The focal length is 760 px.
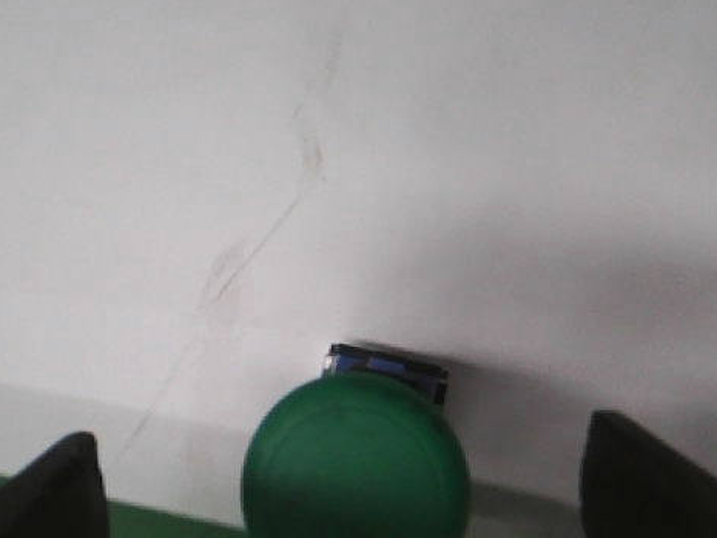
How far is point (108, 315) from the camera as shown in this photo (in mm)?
208

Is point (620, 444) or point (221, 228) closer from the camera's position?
point (620, 444)

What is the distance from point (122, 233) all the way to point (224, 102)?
1.82 inches

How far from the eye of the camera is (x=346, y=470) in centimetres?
12.7

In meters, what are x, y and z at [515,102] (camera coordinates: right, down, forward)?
(0.042, -0.044, 0.204)

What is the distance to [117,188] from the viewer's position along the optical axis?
21.1 centimetres

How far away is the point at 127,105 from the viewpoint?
0.212 meters

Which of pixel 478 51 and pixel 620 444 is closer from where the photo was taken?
pixel 620 444

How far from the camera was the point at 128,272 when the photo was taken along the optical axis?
20.9 centimetres

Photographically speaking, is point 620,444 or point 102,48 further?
point 102,48

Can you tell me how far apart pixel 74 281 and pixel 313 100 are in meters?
0.083

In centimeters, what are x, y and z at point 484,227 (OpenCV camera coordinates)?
(3.4, -1.1, 20.3)

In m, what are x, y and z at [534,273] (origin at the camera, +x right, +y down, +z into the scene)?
(0.046, 0.001, 0.201)

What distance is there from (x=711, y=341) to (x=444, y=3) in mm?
112

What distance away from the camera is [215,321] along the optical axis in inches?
8.12

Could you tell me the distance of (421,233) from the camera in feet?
0.670

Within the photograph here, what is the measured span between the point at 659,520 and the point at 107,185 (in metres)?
0.168

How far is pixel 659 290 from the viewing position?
199 mm

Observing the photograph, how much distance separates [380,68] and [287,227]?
0.164 ft

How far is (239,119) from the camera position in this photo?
0.688 feet

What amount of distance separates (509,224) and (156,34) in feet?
0.365
